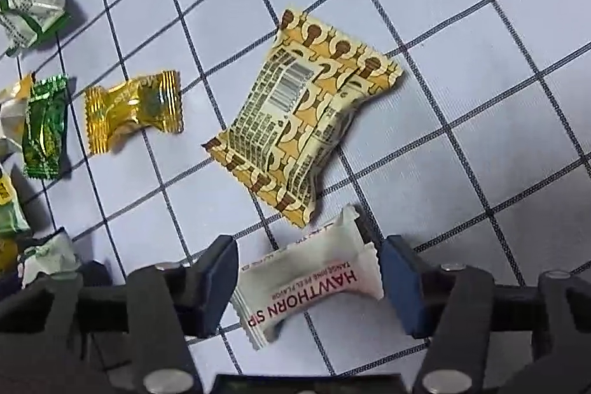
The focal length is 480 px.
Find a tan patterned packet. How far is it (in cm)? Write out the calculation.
Position in the image: (305, 120)
Opposite edges: (249, 192), (349, 35)
Size in pixels = sqrt((349 - 249)^2 + (192 - 35)^2) = 186 px
Real size ≈ 7.3 cm
Distance from the camera = focal length * real size / size in pixels = 480 * 7.3 / 186 = 18.8 cm
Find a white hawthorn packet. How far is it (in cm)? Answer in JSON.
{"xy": [309, 282], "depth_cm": 17.9}
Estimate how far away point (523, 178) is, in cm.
16.3
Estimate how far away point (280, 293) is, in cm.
18.2
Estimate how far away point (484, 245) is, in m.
0.17
